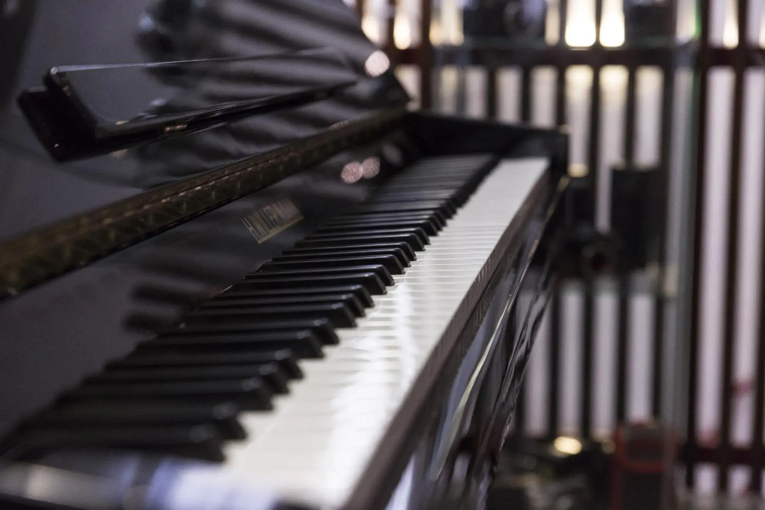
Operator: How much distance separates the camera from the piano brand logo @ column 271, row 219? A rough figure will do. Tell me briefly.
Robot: 792 millimetres from the camera.
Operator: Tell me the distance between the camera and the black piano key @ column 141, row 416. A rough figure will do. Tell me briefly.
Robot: Somewhere near 538 millimetres.
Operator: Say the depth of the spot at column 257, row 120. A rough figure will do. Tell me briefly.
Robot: About 816 millimetres from the camera.
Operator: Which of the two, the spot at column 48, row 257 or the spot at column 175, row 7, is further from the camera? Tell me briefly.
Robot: The spot at column 175, row 7, by depth.
